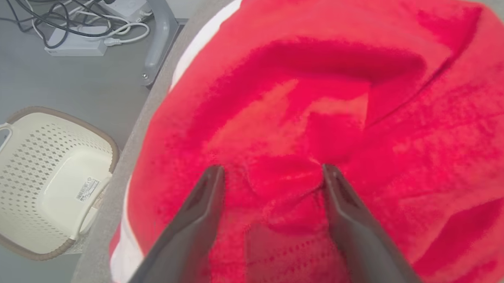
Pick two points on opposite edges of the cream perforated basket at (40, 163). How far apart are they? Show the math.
Physical span ≈ 24.4 cm
Endpoints: (6, 247), (61, 113)
Span in pixels = sqrt((61 - 6)^2 + (247 - 113)^2) = 145 px
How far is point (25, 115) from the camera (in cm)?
50.9
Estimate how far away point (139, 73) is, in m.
0.71
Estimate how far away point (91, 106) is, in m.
0.69
